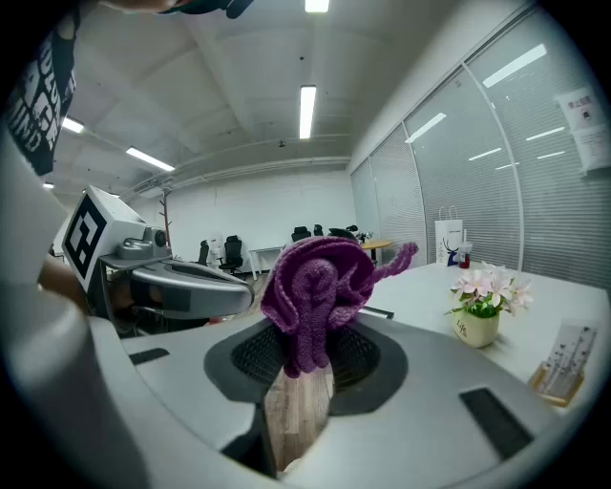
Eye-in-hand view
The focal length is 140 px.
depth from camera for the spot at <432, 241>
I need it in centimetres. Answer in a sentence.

The depth is 139 centimeters.

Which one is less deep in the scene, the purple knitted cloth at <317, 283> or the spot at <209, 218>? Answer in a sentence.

The purple knitted cloth at <317, 283> sits closer.

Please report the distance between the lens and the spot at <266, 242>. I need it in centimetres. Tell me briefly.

384 centimeters or so.

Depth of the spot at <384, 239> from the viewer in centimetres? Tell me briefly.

253 centimeters.

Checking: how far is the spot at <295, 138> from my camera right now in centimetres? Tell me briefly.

Roughly 318 centimeters.

